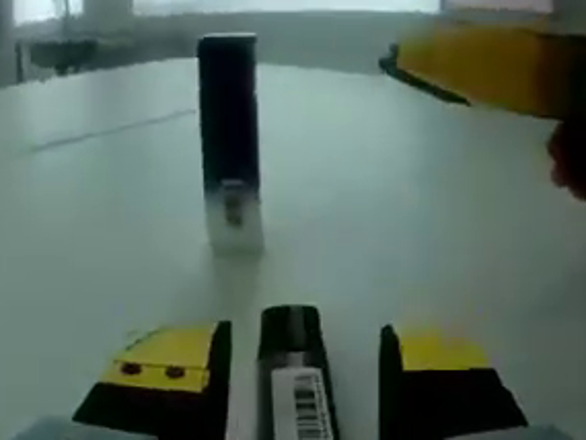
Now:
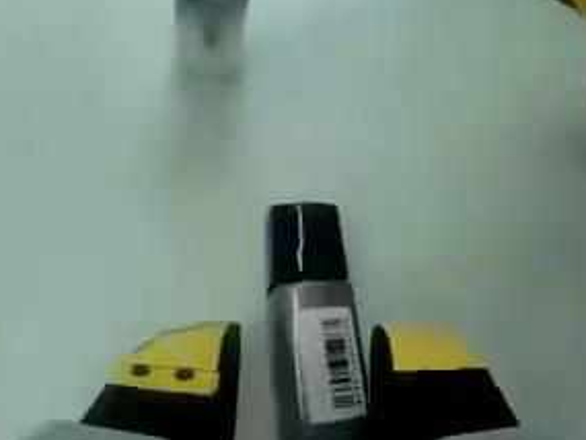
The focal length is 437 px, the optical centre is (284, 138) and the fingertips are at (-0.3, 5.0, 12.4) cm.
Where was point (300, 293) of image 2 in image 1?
[277, 361]
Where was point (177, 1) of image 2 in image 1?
[205, 192]
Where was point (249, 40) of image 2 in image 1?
[269, 216]
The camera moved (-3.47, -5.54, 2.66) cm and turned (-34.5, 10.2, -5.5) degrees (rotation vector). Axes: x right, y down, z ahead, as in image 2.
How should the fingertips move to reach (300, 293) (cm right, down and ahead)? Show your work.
Match in image 1: (277, 361)
Lens distortion: too large to triangulate
Estimated depth ~ 12.2 cm
Right of the camera ~ 0.5 cm
Down from the camera ~ 4.5 cm
From the fingertips = (right, down, depth) - fingertips = (0.5, 4.5, 12.2) - (-0.3, 5.0, 12.4) = (0.8, -0.5, -0.2) cm
Would closing now pinch that exact spot? yes
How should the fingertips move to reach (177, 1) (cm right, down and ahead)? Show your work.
Match in image 1: (205, 192)
Lens distortion: too large to triangulate
Estimated depth ~ 16.4 cm
Right of the camera ~ -4.2 cm
Down from the camera ~ -5.5 cm
From the fingertips = (right, down, depth) - fingertips = (-4.2, -5.5, 16.4) - (-0.3, 5.0, 12.4) = (-3.9, -10.5, 4.0) cm
Would closing now pinch that exact spot? no
